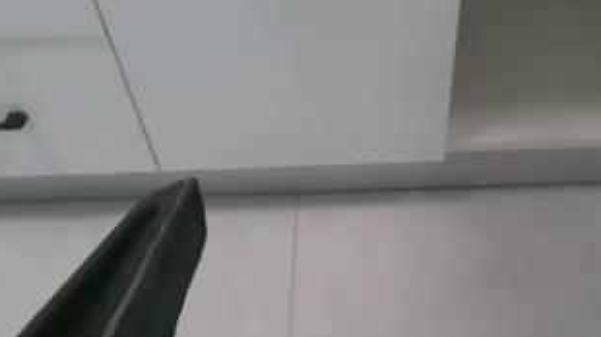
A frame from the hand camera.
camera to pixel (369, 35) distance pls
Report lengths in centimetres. Approximately 74.6 cm.
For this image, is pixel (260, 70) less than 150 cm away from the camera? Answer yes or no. Yes.
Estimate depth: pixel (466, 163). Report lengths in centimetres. Approximately 94.5 cm.
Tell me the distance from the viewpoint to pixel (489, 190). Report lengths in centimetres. Approximately 97.4 cm.
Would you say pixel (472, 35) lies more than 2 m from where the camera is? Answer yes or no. No.
